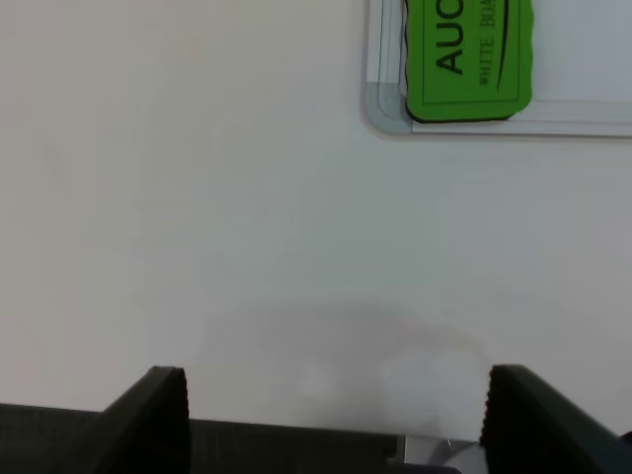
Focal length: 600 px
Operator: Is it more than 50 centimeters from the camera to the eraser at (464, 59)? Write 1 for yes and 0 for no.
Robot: 0
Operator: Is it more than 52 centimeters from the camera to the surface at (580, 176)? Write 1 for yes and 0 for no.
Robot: 0
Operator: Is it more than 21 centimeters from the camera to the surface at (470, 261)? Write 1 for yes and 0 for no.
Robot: 1
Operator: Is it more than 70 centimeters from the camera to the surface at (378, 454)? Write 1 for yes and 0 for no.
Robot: 0
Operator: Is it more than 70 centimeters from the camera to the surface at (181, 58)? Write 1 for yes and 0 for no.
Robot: 0
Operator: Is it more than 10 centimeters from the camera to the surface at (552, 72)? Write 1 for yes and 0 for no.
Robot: 1
